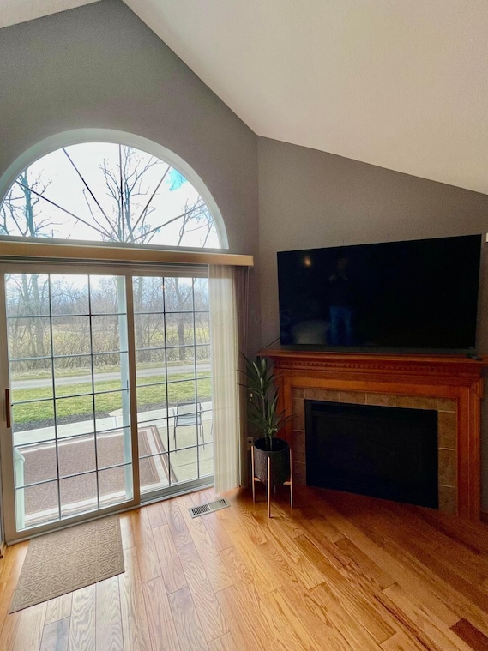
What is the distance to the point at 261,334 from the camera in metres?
3.03

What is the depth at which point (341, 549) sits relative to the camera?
2130 mm

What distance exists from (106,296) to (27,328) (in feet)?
1.93

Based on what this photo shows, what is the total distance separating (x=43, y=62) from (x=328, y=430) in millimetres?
3619

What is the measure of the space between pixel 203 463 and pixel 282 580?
124 cm

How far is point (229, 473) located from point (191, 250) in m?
2.01

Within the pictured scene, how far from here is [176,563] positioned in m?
2.04

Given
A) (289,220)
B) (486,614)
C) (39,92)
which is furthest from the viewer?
(289,220)

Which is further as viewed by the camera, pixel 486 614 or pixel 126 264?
pixel 126 264

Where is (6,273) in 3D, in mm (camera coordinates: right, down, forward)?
(-1667, -368, 2130)

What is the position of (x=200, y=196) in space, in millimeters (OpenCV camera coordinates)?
(-402, -1174, 2793)

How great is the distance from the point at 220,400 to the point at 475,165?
2513mm

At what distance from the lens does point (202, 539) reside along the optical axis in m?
2.25

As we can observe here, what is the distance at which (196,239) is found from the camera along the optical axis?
9.14 feet

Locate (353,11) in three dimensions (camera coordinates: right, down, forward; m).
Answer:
(0.52, -1.50, 1.46)

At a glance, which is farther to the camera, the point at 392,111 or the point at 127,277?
the point at 127,277

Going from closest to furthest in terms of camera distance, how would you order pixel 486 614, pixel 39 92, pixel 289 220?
pixel 486 614 → pixel 39 92 → pixel 289 220

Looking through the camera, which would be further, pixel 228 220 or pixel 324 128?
pixel 228 220

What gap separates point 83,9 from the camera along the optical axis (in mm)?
2206

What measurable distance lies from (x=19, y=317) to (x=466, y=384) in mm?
3335

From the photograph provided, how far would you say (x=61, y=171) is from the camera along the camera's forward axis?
232cm

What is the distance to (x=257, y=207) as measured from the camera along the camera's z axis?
9.80ft

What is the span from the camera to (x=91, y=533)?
232 cm
